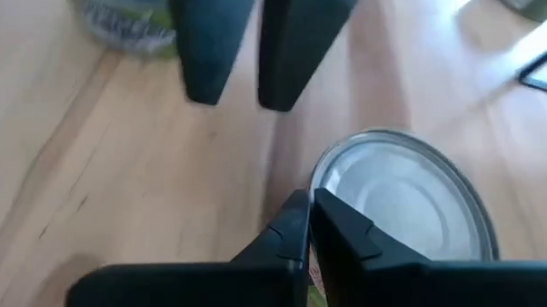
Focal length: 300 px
Determine whether point (x=472, y=287) is positioned farther from the camera than point (x=2, y=8).
A) Yes B) No
=> B) No
I need to know if point (x=494, y=206) is closer than 11 inches to the camera.
A) Yes B) No
=> A) Yes
What depth does the camera see point (x=171, y=254) at?
A) 1.5 inches B) 2.6 inches C) 4.8 inches
=> C) 4.8 inches
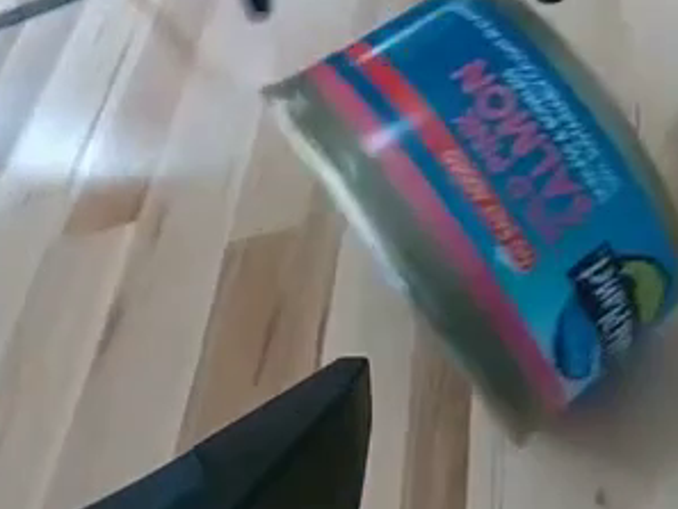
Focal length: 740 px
Determine whether point (x=17, y=284) is positioned farther from the camera than point (x=101, y=3).
A) No B) Yes
=> A) No
I need to know if point (x=464, y=190) is closer than 9 inches to the camera.
A) No B) Yes
=> B) Yes
What depth does the camera see point (x=115, y=78) at?
A) 13.7 inches B) 9.6 inches
=> A) 13.7 inches
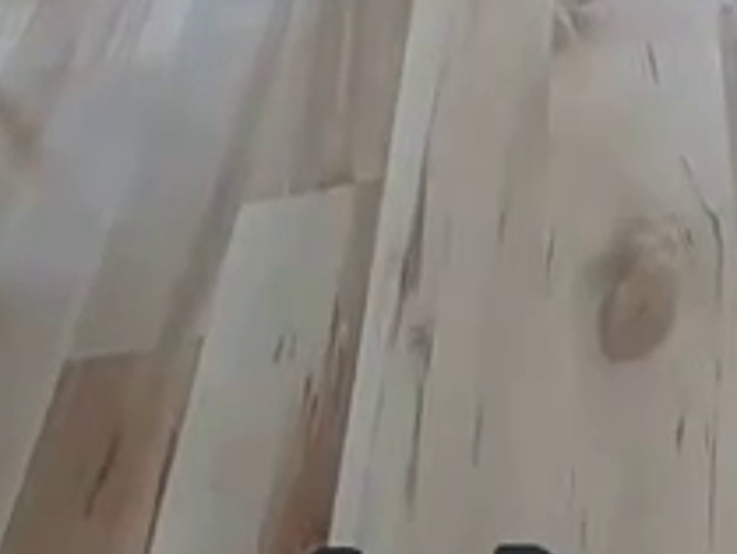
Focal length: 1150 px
Determine whether point (x=308, y=291) is positioned farther from the camera than point (x=491, y=456).
A) Yes B) No
=> A) Yes
I need to know if point (x=583, y=37) is closer than 20 inches to the camera.
A) No B) Yes
=> B) Yes
What depth does the camera see point (x=178, y=414) at?
A) 11.0 inches B) 5.6 inches C) 21.7 inches
=> A) 11.0 inches
